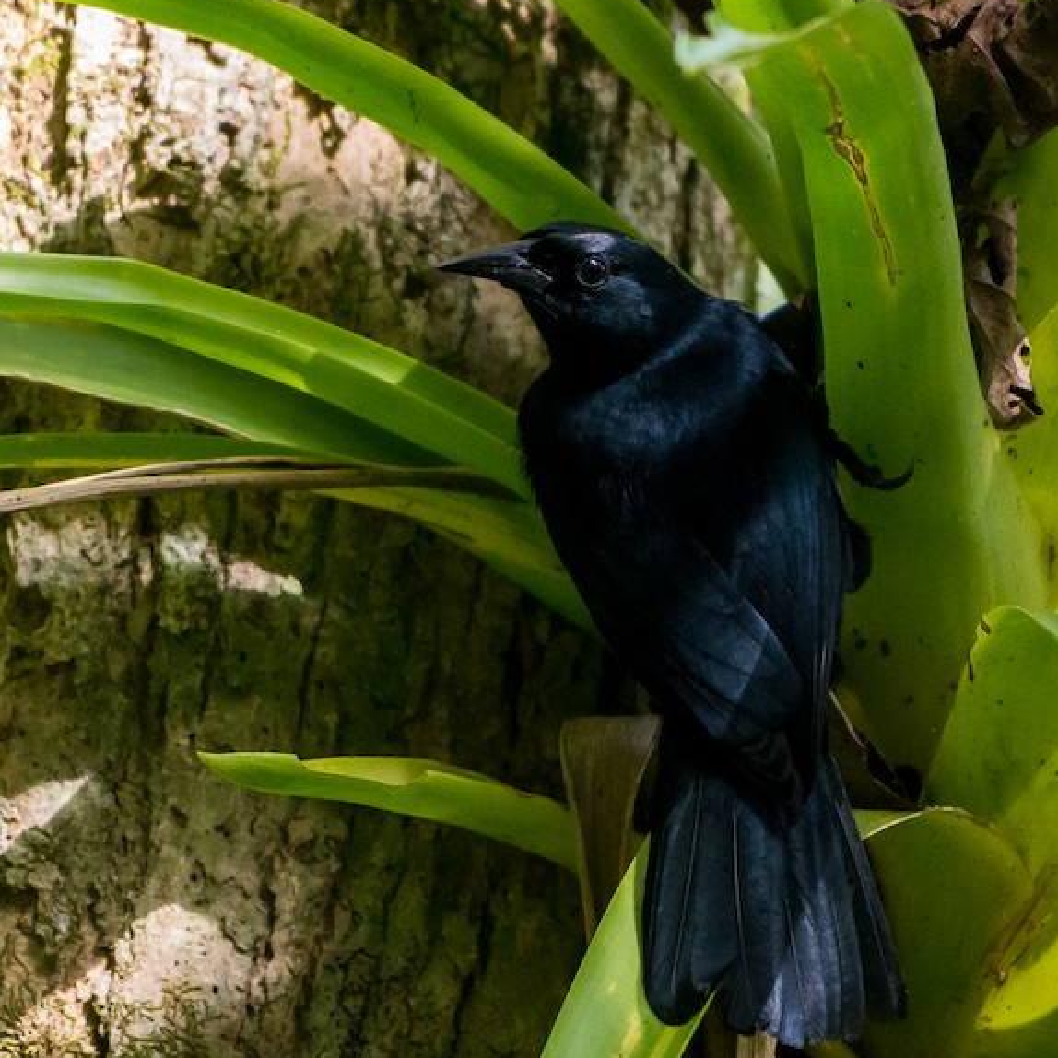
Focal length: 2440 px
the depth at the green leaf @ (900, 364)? 58.2 centimeters
